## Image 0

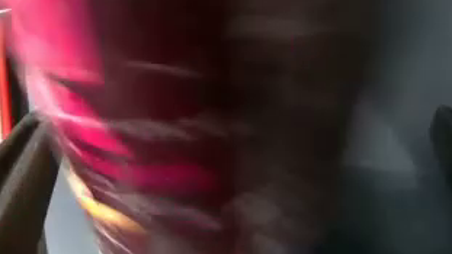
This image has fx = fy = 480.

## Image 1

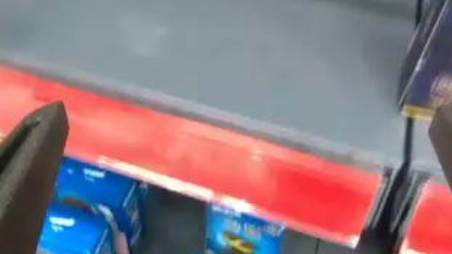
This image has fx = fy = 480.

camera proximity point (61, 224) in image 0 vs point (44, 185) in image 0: point (44, 185) in image 0
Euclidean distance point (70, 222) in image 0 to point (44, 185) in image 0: 7.8 centimetres
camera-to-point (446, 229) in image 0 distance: 16.9 centimetres
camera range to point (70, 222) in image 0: 17.8 centimetres
